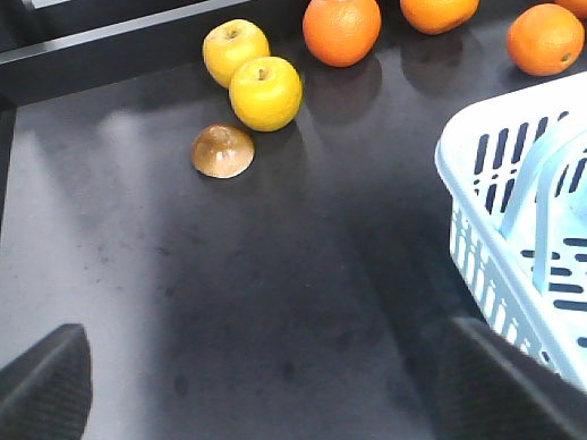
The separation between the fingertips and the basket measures 9 in.
